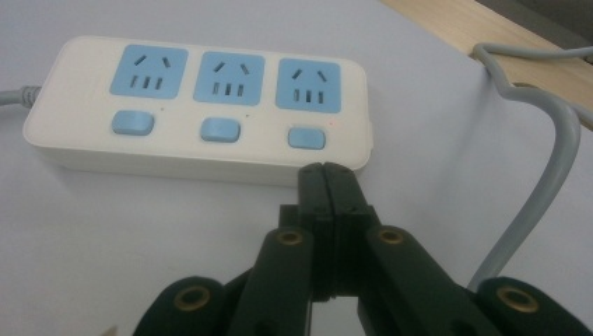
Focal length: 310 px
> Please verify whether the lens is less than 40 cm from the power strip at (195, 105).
Yes
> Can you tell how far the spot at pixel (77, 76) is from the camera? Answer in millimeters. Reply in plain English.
Relative to the camera, the spot at pixel (77, 76) sits at a depth of 154 mm.
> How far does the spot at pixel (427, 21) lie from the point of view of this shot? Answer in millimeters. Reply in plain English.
The spot at pixel (427, 21) has a depth from the camera of 268 mm.
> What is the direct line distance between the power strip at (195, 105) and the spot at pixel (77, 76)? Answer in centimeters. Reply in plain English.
The Euclidean distance from the power strip at (195, 105) to the spot at pixel (77, 76) measures 6.3 cm.
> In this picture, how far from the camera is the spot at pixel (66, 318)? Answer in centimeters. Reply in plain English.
The spot at pixel (66, 318) is at a depth of 13.6 cm.
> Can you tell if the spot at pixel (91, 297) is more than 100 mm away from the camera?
Yes
